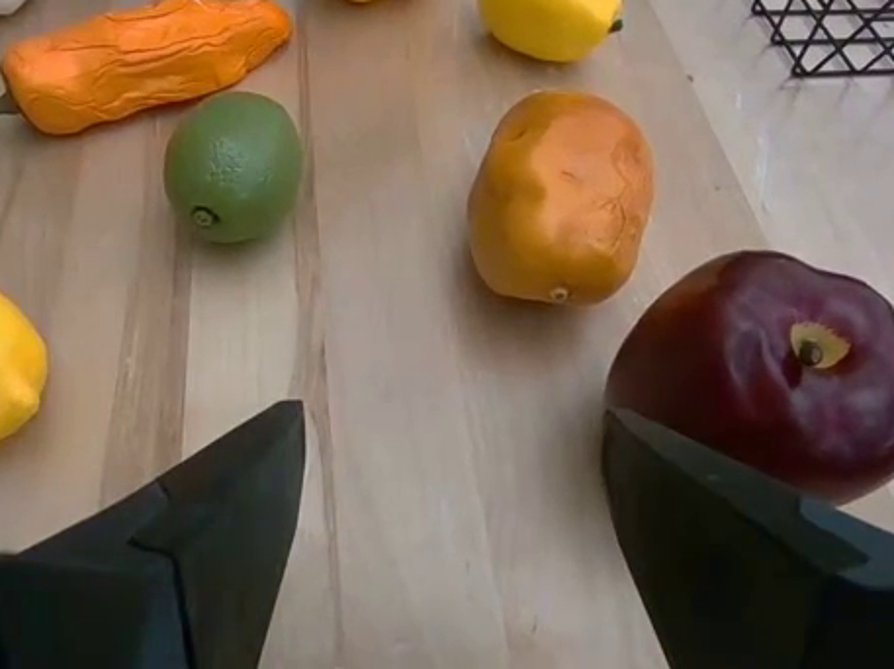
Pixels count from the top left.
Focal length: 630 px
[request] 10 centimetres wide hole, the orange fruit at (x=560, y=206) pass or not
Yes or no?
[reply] Yes.
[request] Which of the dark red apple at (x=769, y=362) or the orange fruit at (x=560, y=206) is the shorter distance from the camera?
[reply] The dark red apple.
